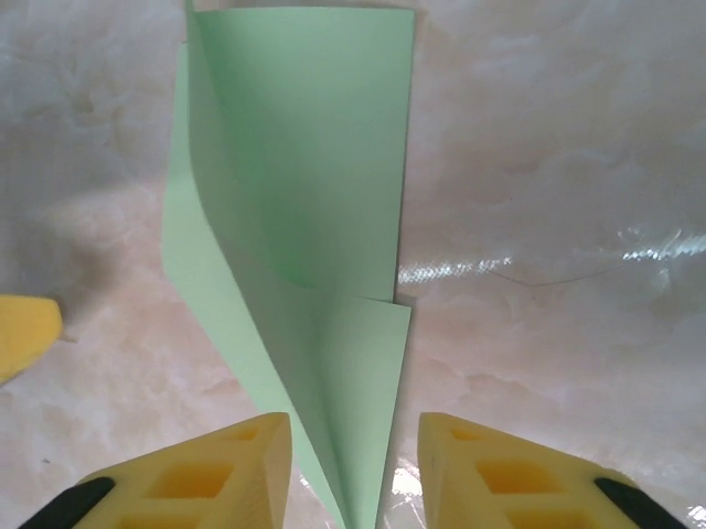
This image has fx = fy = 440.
Looking at this photo, what's the depth of pixel (332, 159)?
1: 15 cm
2: 3 cm
3: 5 cm
4: 9 cm
Answer: 1
what is the distance from camera to pixel (116, 395) minus the distance to pixel (402, 147)
1: 3 cm
2: 10 cm
3: 6 cm
4: 17 cm
Answer: 3
Camera distance of pixel (295, 422)?
1: 48 cm
2: 16 cm
3: 9 cm
4: 28 cm
Answer: 2
Find the distance between pixel (412, 386) and pixel (174, 213).
1: 53 cm
2: 25 cm
3: 12 cm
Answer: 3
Pixel (174, 213) is less than 10 cm from camera, true?
1: No
2: Yes
Answer: 1
Give the depth of pixel (412, 386) relative to the camera.
1: 7 cm
2: 15 cm
3: 10 cm
Answer: 2
